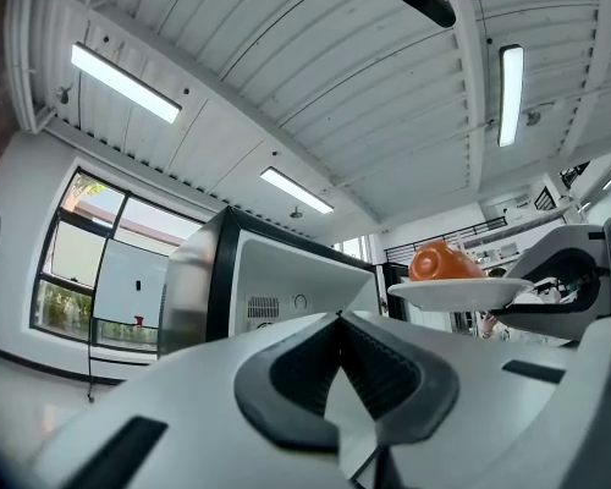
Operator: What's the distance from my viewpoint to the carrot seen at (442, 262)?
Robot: 0.3 ft
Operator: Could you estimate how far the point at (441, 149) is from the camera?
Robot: 5.9 ft
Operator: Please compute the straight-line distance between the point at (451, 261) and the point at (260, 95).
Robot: 6.5 ft
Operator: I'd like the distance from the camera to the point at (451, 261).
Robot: 0.3 ft
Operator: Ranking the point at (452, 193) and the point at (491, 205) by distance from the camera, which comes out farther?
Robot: the point at (491, 205)
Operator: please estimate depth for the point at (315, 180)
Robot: 8.4 ft
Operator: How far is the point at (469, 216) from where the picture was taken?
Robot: 17.9 ft
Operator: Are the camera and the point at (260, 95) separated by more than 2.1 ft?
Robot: yep
